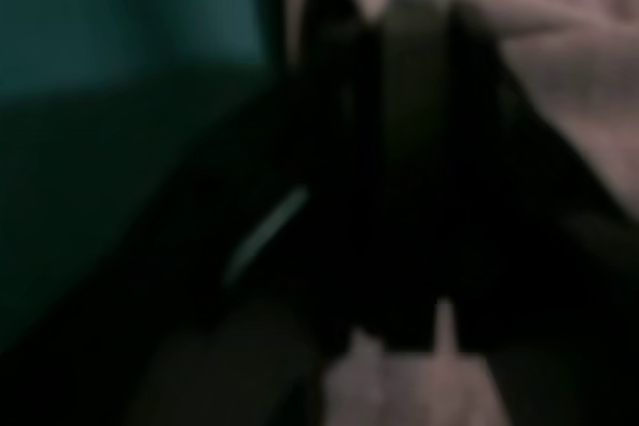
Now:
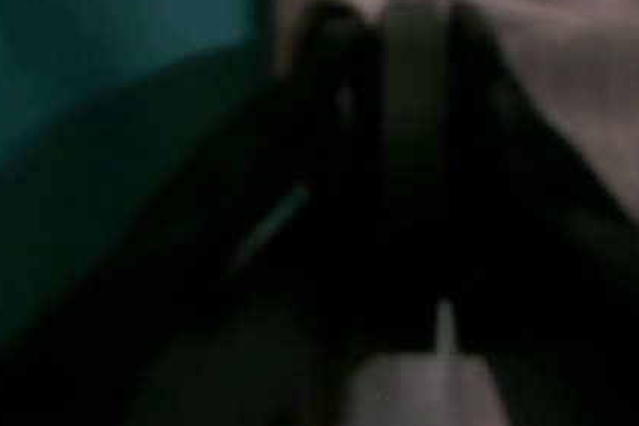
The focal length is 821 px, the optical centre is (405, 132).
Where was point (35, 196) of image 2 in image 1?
[48, 24]
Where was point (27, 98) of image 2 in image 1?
out of view
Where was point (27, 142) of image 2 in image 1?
out of view
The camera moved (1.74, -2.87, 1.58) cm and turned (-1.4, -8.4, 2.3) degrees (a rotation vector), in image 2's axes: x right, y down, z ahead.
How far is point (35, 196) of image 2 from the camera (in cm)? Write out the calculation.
In image 1: (48, 24)
Lens distortion: small
Without the rotation = (48, 24) rotated by (1.4, 8.4, -2.3) degrees = (178, 21)
Shift in y = 21 - 196 = -175 px
Pixels from centre = 21 - 132 = -111 px
Depth = (focal length * move down - pixels from centre * move ahead) / shift = (821 * (-2.87) - (-111) * 1.58) / (-175) = (-2356.27 - (-175.38)) / (-175) = -2180.89 / (-175) = 12.5 cm
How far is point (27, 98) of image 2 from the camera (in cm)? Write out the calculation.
In image 1: out of view, so can't triangulate
Estimated depth ≈ 12.6 cm
